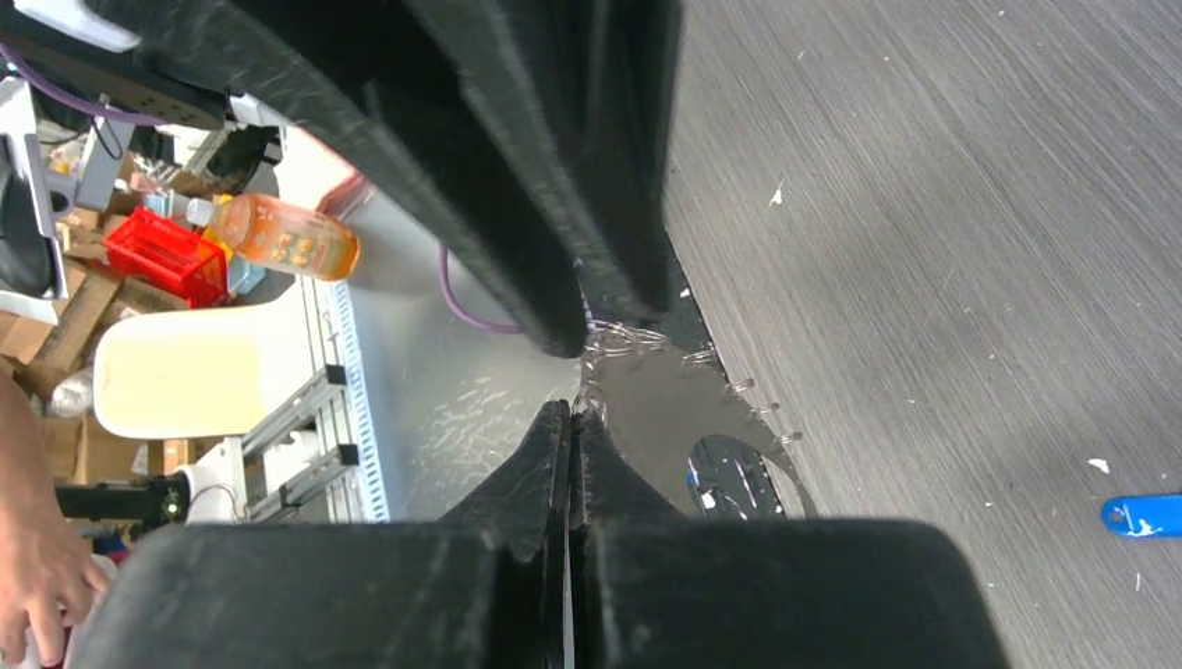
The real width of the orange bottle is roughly 0.3 feet.
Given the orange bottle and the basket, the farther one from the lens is the basket.
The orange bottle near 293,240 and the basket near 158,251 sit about 7.8 feet from each other.
